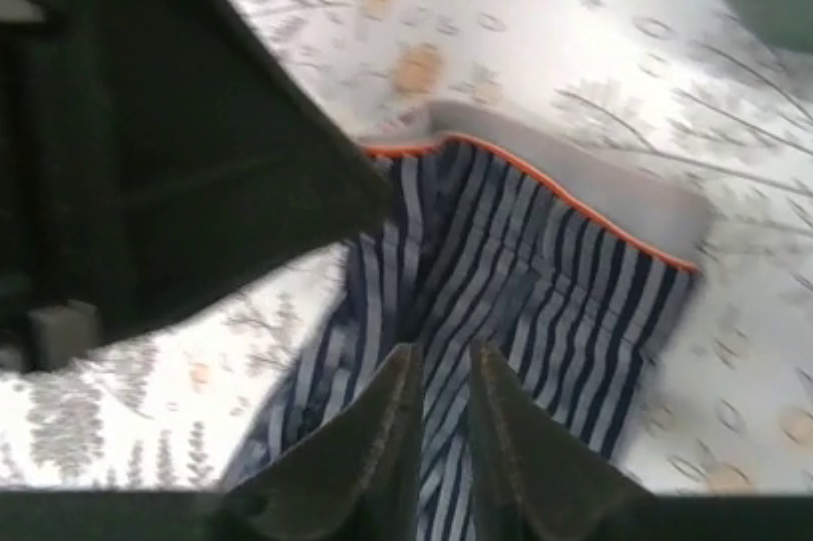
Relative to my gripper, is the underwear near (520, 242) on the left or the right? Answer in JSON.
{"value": "right"}
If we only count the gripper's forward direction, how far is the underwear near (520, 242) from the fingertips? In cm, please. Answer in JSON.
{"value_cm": 7.6}
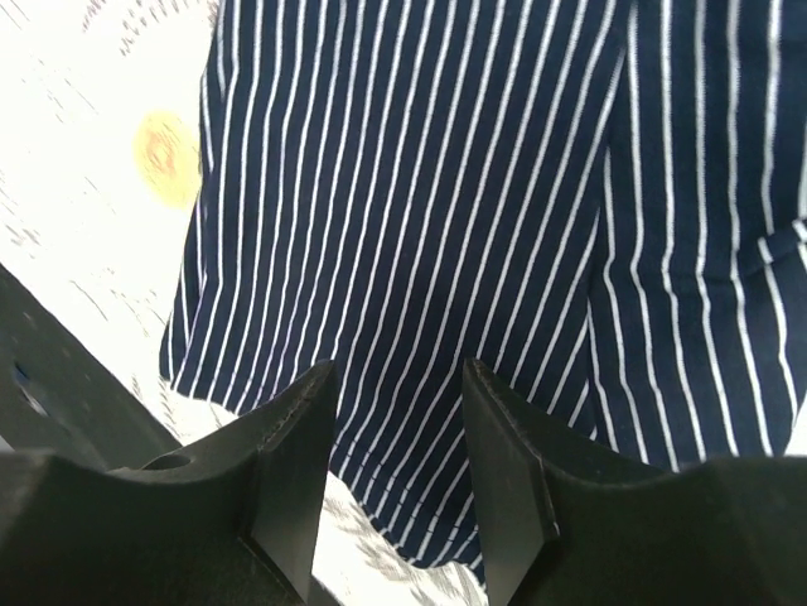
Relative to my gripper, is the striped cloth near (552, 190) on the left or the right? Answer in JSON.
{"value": "right"}
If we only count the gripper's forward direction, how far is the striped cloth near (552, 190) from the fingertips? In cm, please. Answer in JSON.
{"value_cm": 2.4}
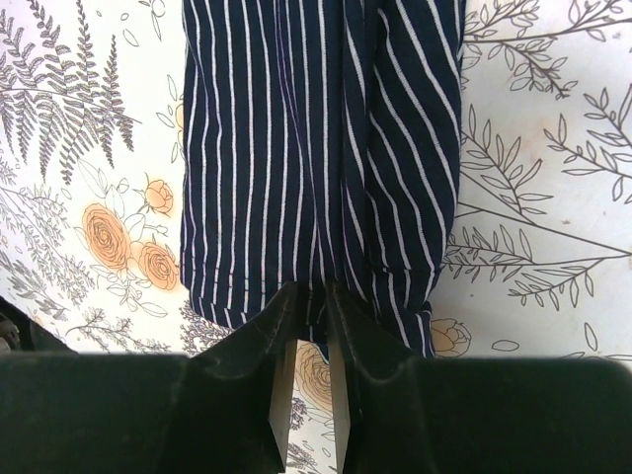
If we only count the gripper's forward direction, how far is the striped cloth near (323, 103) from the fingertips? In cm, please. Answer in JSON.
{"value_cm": 2.5}
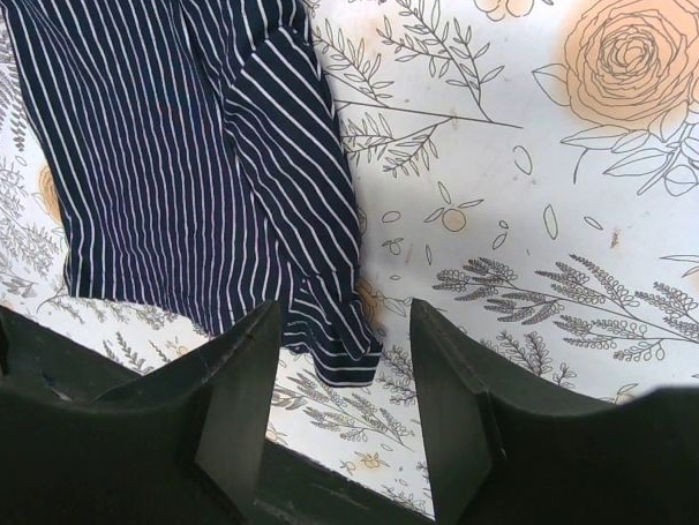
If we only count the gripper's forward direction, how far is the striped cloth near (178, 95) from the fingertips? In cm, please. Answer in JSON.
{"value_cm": 10.1}
